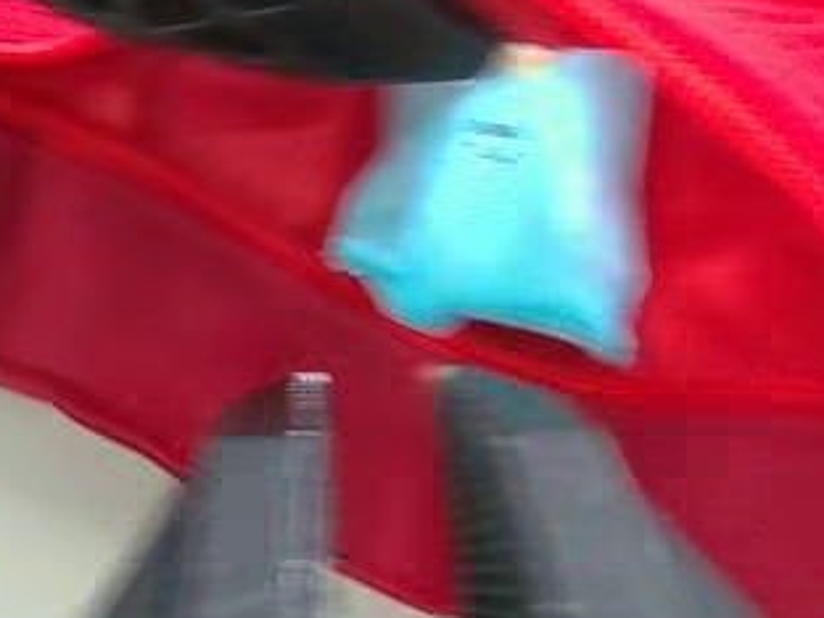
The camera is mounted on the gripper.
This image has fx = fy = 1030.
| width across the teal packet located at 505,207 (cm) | 3.6 |
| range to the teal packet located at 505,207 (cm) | 12.3 |
